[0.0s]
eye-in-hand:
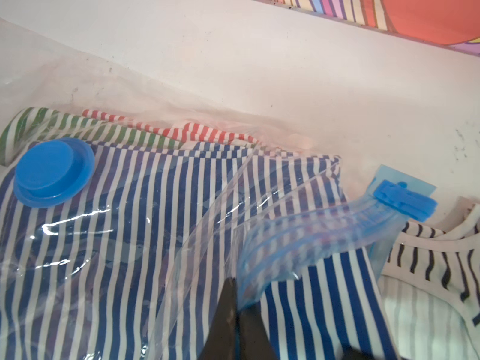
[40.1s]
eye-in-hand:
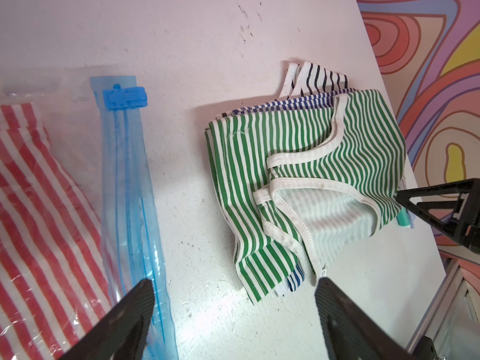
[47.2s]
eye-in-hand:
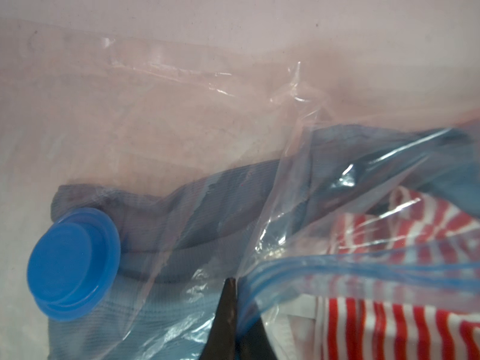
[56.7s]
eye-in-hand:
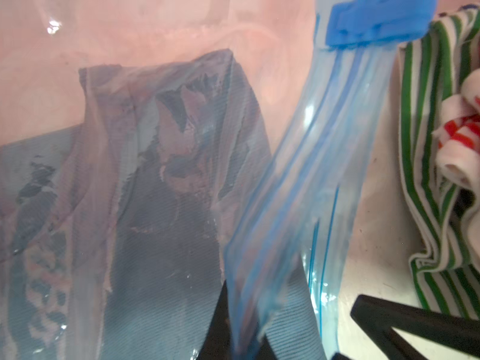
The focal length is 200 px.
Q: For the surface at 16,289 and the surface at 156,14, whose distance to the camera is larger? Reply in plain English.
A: Comparing how far the surface at 16,289 and the surface at 156,14 are from the camera, the farther is the surface at 156,14.
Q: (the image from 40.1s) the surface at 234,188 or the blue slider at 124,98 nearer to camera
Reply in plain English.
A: Weighing the surface at 234,188 against the blue slider at 124,98 for camera distance, the nearer is the blue slider at 124,98.
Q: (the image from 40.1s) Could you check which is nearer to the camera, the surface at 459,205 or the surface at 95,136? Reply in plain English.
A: From the camera's viewpoint, the closer of the surface at 459,205 and the surface at 95,136 is the surface at 95,136.
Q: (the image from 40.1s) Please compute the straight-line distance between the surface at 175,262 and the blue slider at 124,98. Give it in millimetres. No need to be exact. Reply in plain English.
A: The segment joining the surface at 175,262 and the blue slider at 124,98 has a length of 140 mm.
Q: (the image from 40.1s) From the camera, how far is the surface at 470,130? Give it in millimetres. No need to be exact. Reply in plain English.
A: From where the picture was taken, the surface at 470,130 is about 399 mm away.
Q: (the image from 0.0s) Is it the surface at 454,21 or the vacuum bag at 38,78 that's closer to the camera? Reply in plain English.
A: Between the surface at 454,21 and the vacuum bag at 38,78, the one more in the foreground is the vacuum bag at 38,78.
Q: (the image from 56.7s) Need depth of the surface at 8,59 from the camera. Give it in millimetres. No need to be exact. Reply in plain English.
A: The image puts the surface at 8,59 at a depth of 108 mm.
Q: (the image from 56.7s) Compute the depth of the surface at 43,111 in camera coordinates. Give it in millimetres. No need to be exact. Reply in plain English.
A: The range from the camera to the surface at 43,111 is 110 mm.
